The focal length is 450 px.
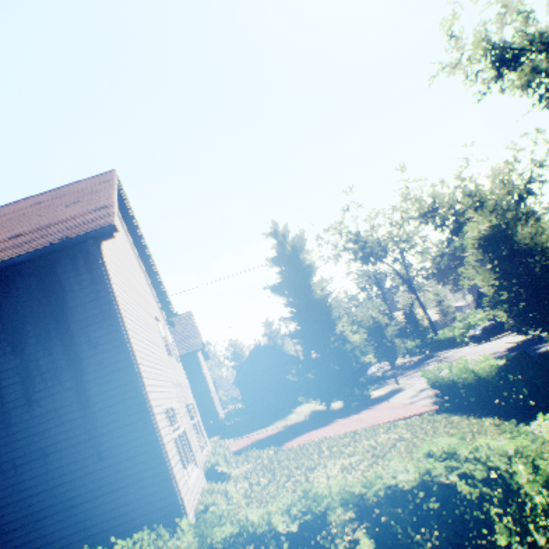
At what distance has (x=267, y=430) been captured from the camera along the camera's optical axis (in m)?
28.9

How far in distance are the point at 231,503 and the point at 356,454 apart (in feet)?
17.3

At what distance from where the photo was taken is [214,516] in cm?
556

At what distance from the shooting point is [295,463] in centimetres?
1377

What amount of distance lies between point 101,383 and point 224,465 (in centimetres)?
643

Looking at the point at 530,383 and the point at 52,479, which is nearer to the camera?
the point at 52,479

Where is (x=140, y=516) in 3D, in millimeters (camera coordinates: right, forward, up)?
(-2757, 8631, -4984)

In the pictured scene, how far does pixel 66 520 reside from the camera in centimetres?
848

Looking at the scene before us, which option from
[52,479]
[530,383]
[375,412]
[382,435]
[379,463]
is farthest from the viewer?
[375,412]

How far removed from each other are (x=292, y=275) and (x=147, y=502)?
24954 mm

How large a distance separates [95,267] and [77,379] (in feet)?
8.24

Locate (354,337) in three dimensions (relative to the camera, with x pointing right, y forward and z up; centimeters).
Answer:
(546, 3112, -448)

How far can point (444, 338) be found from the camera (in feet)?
171

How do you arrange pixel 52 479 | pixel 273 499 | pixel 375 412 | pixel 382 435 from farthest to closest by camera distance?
pixel 375 412 → pixel 382 435 → pixel 273 499 → pixel 52 479

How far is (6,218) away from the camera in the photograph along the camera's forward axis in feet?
43.9

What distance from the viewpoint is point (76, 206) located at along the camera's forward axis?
40.9 feet

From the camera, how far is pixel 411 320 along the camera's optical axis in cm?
5207

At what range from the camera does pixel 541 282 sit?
54.0 ft

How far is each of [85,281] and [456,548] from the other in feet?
27.8

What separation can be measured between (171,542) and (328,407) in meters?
28.4

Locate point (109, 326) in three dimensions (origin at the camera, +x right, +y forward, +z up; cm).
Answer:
(-365, 959, -117)

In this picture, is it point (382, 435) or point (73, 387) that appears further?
point (382, 435)

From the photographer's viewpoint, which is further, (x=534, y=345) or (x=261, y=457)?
(x=534, y=345)
